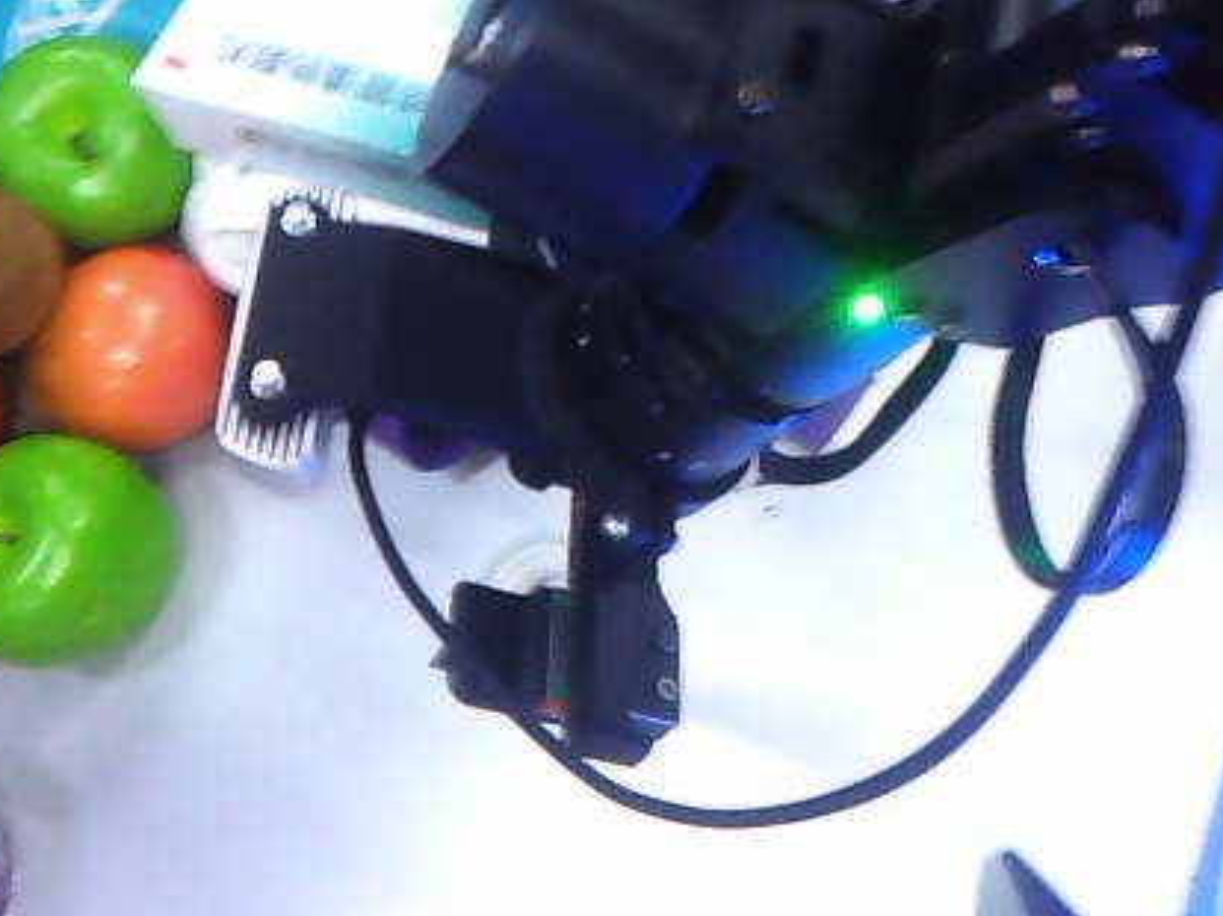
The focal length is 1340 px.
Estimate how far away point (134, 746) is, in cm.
48.0
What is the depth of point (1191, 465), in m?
0.41
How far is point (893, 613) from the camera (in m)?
0.42
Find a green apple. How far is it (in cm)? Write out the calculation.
Location: (48, 562)
Endpoints: (50, 435), (50, 663)
Apparent size = 663 - 435 = 228 px
Physical size ~ 7.7 cm
Distance from the camera = focal length * physical size / apparent size = 1340 * 7.7 / 228 = 45.3 cm
